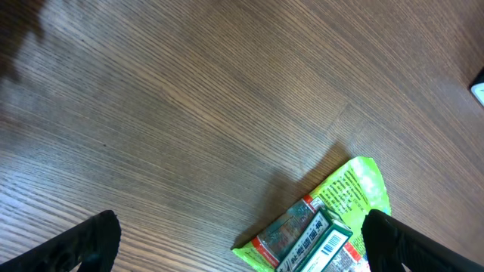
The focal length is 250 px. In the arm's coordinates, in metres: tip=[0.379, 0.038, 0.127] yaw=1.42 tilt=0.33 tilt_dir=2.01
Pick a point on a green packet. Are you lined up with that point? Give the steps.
Green packet: at (350, 192)
Where the gripper would land: (199, 132)
Offset right in the picture ≈ 0.160 m
Offset up in the picture ≈ -0.073 m
Picture right, in the arm's axes = (cos(yaw), sin(yaw)) = (cos(1.42), sin(1.42)) = (0.150, 0.989)
Picture up, in the arm's axes = (-sin(yaw), cos(yaw)) = (-0.989, 0.150)
Move = offset right × picture right + offset up × picture up = 0.160 × (0.150, 0.989) + (-0.073) × (-0.989, 0.150) = (0.096, 0.147) m
New position = tip + move = (0.379, 0.038) + (0.096, 0.147) = (0.475, 0.185) m
Length of the move = √(0.096² + 0.147²) = 0.176 m
Lined up (within 0.02 m)? 0.176 ≥ 0.02, so no
